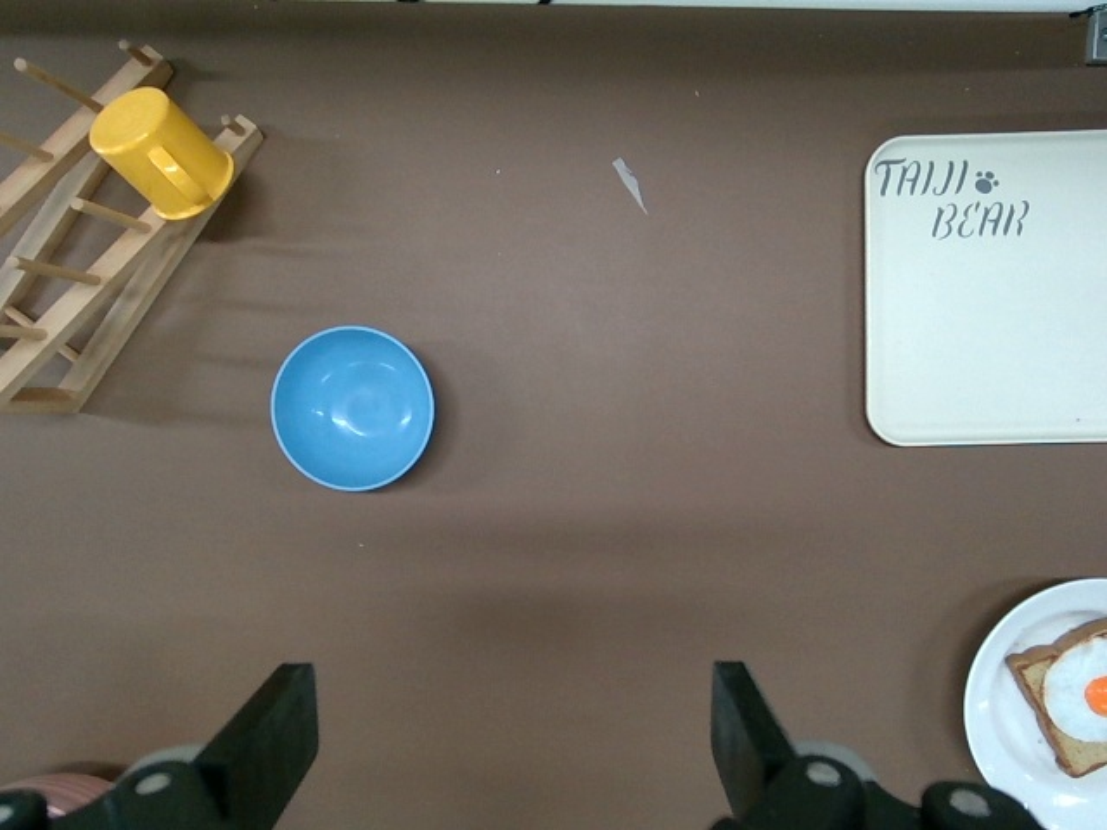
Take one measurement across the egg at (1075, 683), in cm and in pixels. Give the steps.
True size ≈ 8.0 cm
Edges: (1075, 645), (1075, 737)
Apparent size = 737 − 645 = 92 px
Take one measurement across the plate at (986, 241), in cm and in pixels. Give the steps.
True size ≈ 26.6 cm
Edges: (985, 134), (985, 443)
Apparent size = 443 − 134 = 309 px
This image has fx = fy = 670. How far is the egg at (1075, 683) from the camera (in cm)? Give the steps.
Distance from the camera = focal length × true size / apparent size = 670 × 8.0 / 92 = 58.3 cm
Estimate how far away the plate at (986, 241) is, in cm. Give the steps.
Distance from the camera = focal length × true size / apparent size = 670 × 26.6 / 309 = 57.7 cm
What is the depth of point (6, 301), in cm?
56.8
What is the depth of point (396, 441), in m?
0.58
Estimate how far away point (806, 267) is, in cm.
57.9
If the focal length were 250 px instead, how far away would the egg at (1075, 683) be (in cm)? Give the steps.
Distance from the camera = focal length × true size / apparent size = 250 × 8.0 / 92 = 21.7 cm
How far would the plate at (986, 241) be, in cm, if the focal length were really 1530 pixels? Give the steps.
Distance from the camera = focal length × true size / apparent size = 1530 × 26.6 / 309 = 131.7 cm
